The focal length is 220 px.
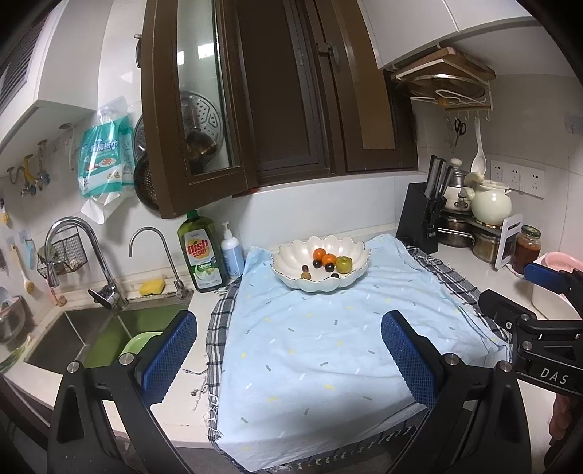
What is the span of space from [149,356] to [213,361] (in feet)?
1.26

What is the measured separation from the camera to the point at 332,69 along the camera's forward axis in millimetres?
621

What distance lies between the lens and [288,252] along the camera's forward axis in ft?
2.37

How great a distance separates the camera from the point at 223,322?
1.663 ft

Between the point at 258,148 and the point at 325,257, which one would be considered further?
the point at 258,148

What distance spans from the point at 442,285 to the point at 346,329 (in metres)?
0.31

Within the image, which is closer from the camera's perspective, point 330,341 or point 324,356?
point 324,356

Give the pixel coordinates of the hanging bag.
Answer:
(104, 160)

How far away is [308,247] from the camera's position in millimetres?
747

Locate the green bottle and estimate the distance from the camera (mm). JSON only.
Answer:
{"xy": [201, 253], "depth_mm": 605}

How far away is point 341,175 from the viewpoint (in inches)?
30.54

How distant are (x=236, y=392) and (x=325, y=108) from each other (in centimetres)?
87.1

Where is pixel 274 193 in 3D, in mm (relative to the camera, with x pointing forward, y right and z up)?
(697, -45, 174)

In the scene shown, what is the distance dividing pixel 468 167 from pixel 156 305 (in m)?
1.23

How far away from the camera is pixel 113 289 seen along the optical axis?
23.75 inches

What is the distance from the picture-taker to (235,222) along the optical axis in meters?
0.71

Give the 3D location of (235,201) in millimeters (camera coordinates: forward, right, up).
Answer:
(684, -169, 147)

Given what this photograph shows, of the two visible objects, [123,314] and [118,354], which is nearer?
[118,354]

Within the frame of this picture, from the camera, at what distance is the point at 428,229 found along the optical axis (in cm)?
63.9
